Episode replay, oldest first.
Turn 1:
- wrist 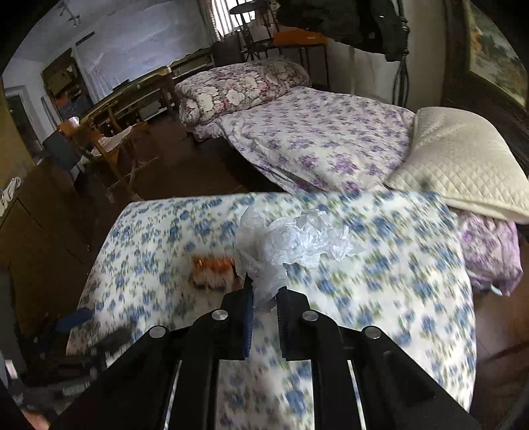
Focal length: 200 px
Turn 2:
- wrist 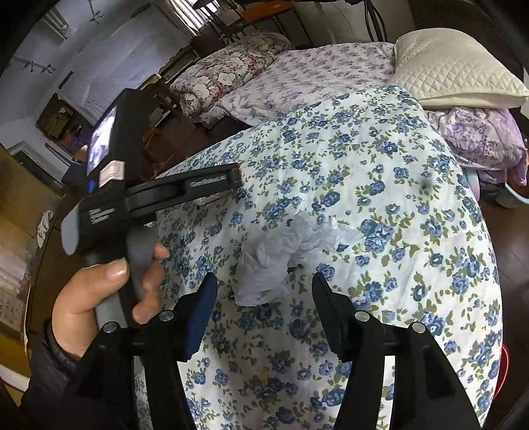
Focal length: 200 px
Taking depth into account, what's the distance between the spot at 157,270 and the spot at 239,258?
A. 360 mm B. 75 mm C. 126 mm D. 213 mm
B.
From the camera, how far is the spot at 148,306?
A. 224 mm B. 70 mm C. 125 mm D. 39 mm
C.
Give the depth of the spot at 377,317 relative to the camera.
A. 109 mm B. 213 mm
A.
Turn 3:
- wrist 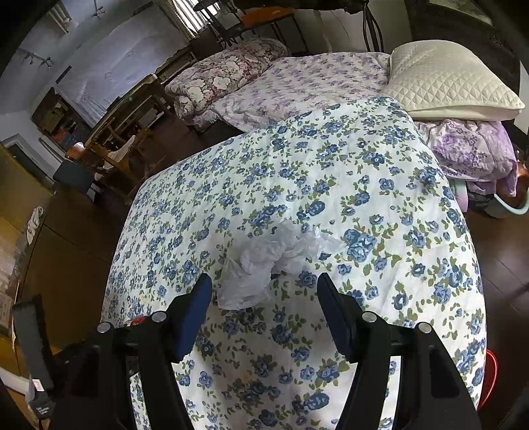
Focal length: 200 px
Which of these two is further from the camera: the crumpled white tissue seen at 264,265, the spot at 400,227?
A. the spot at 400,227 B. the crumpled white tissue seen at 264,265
B.
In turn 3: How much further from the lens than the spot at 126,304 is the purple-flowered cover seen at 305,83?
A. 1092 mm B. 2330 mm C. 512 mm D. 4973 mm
C.
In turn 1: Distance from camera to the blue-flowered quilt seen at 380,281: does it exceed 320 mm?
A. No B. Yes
A.
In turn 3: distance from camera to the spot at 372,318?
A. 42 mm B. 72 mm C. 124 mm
B.
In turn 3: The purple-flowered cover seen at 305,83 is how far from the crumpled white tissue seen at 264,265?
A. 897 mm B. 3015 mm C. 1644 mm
A.
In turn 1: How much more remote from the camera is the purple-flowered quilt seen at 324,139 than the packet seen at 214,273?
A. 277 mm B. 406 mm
B.
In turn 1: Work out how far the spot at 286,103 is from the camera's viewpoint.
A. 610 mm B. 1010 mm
B.
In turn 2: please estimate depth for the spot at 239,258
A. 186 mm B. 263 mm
A.
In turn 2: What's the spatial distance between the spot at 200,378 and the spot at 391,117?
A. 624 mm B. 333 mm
B.
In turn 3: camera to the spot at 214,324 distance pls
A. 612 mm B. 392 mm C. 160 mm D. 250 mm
C.
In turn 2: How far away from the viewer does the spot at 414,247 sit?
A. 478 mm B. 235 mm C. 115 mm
C.
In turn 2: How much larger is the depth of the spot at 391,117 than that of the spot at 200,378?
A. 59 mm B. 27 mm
B.
